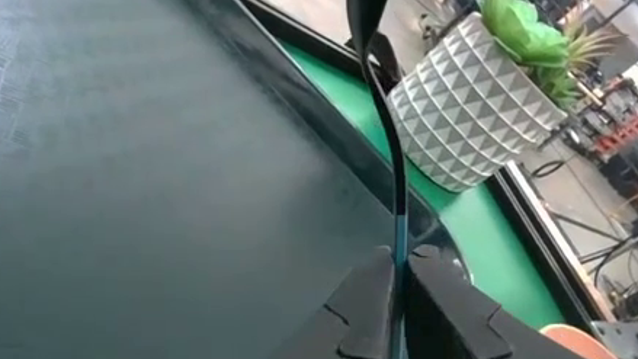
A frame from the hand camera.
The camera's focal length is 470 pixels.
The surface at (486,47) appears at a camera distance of 400 mm.
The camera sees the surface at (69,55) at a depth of 254 mm.
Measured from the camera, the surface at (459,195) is 485 mm away.
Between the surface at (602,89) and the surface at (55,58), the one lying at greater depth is the surface at (602,89).
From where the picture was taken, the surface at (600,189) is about 4919 mm away.
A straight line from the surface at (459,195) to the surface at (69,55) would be 370 mm long.
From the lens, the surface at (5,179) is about 191 mm away.
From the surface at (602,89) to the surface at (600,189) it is 1089 mm.
